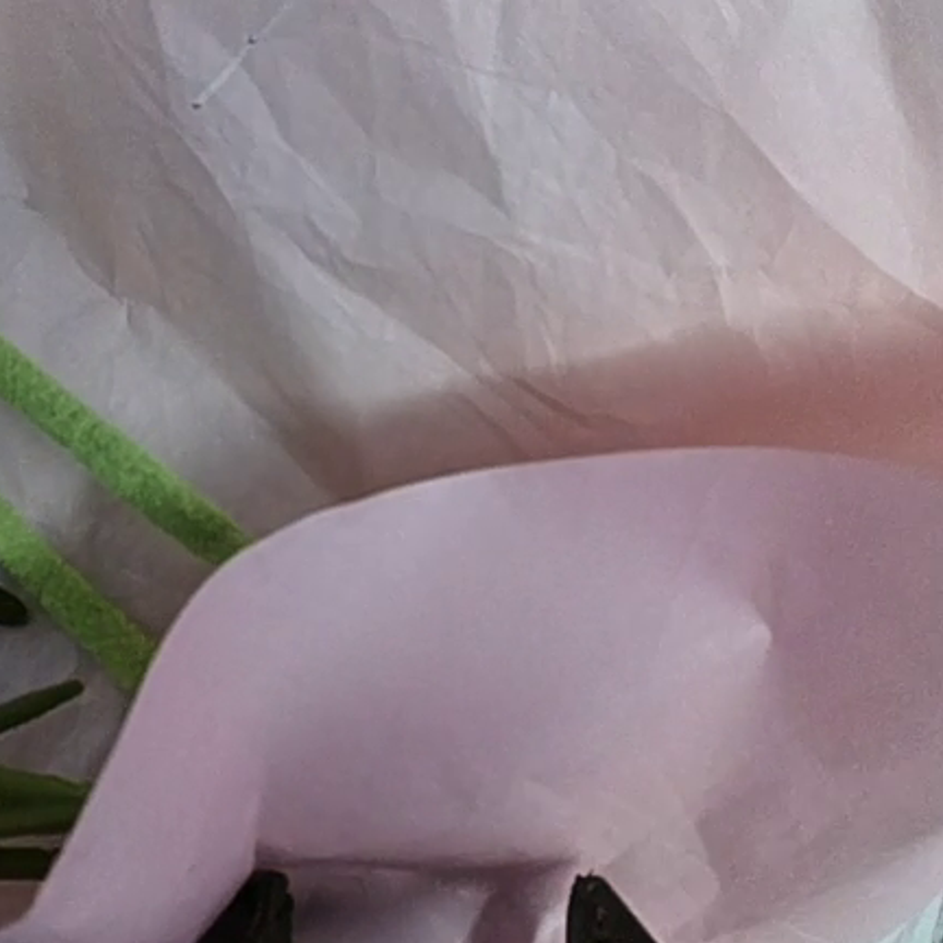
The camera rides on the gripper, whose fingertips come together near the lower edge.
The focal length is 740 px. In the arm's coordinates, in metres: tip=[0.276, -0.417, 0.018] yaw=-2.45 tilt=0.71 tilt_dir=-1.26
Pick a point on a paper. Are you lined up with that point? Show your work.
Paper: at (854, 258)
Going straight down, the gripper lands at: (426, 913)
Error right in the picture ≈ 0.102 m
Error up in the picture ≈ 0.122 m
Picture right, in the arm's axes = (cos(yaw), sin(yaw)) = (cos(-2.45), sin(-2.45)) = (-0.770, -0.638)
Picture up, in the arm's axes = (-sin(yaw), cos(yaw)) = (0.638, -0.770)
Move = error right × picture right + error up × picture up = 0.102 × (-0.770, -0.638) + 0.122 × (0.638, -0.770) = (-0.001, -0.159) m
Target = tip + move = (0.276, -0.417) + (-0.001, -0.159) = (0.275, -0.576) m
Length of the move = √((-0.001)² + (-0.159)²) = 0.159 m
Lined up (within 0.02 m)? 0.159 ≥ 0.02, so no
